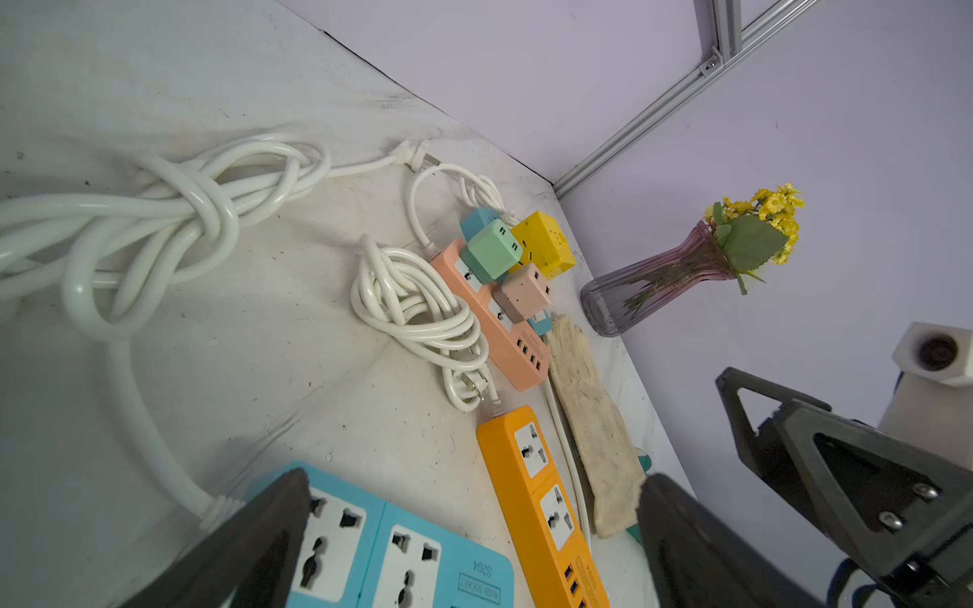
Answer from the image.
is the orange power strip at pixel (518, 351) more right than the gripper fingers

yes

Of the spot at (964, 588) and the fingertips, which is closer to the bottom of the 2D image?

the spot at (964, 588)

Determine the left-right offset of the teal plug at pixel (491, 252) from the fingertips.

right by 1.2 cm

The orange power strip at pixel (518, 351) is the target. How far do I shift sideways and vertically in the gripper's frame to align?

right by 3.9 cm / down by 10.5 cm

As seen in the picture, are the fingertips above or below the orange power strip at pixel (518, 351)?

below

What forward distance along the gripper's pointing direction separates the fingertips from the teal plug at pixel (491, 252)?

~23.7 cm

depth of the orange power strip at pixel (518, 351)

~33.4 cm

